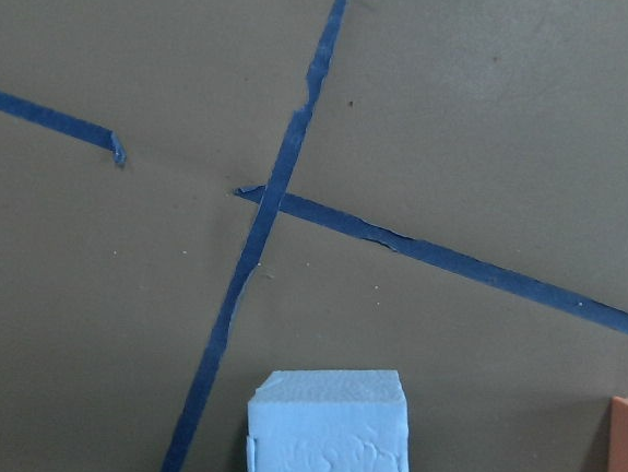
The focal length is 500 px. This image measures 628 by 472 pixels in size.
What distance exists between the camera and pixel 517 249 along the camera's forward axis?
23.9cm

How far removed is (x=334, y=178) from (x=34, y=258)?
0.523 feet

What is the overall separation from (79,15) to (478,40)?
20.7 centimetres

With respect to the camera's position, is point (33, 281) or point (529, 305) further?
point (33, 281)

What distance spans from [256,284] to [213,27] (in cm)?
13.3

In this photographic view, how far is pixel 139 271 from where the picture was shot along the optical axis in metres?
0.257

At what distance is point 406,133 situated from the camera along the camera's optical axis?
24.7 cm

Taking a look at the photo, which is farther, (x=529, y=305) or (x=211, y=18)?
(x=211, y=18)

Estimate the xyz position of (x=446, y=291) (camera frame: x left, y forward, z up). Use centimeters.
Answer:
(-6.3, 24.1, -2.7)

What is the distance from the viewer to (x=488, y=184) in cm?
24.1

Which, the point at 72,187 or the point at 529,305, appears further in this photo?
the point at 72,187

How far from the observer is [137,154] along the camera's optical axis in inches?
10.25

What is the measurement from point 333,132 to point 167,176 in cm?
8.7

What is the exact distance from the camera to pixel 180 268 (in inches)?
10.05

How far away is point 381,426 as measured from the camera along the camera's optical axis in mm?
182

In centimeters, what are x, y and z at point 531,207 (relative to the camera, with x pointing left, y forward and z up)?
(-10.4, 23.9, 1.4)

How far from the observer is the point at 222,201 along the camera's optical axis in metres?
0.255

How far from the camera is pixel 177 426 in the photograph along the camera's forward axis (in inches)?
9.90

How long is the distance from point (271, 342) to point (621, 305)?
16.7 centimetres

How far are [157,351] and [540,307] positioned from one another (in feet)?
0.613

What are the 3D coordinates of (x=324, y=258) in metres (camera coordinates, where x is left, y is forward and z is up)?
(-0.005, 0.248, -0.011)
